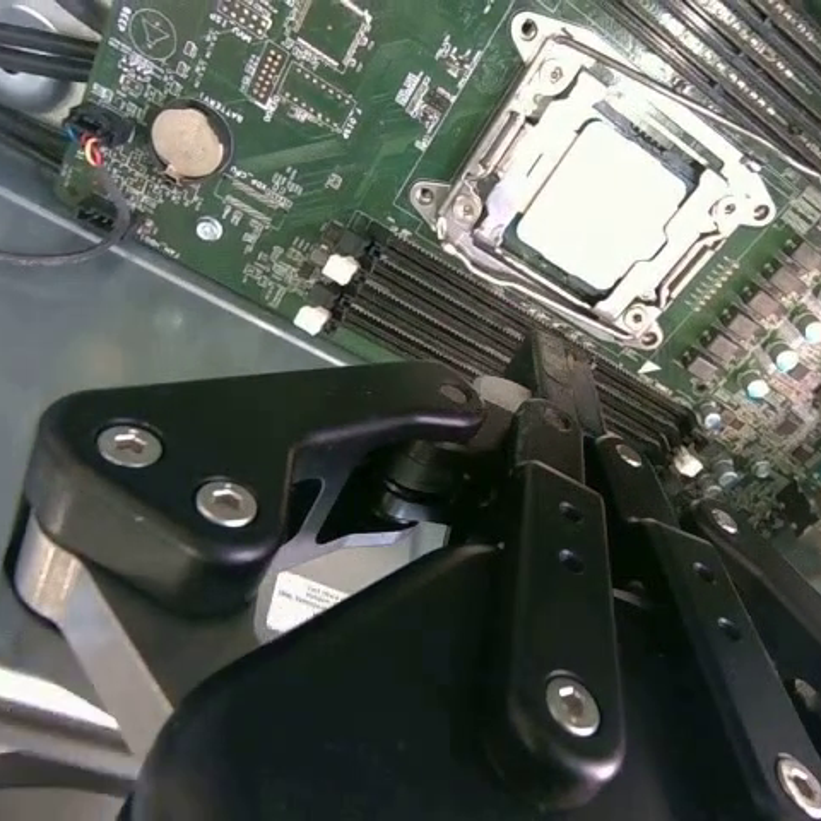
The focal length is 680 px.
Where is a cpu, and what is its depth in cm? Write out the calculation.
Location: (608, 206)
Endpoints: (563, 270), (646, 153)
Size in the image = √((646 − 563)² + (270 − 153)²) = 143 px
Physical size ≈ 4.4 cm
Distance = focal length × physical size ÷ size in the image = 680 × 4.4 ÷ 143 = 20.9 cm
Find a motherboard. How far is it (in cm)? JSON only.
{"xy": [300, 103], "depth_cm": 19.8}
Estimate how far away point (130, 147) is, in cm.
20.2
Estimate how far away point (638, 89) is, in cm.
19.8
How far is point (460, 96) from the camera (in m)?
0.20
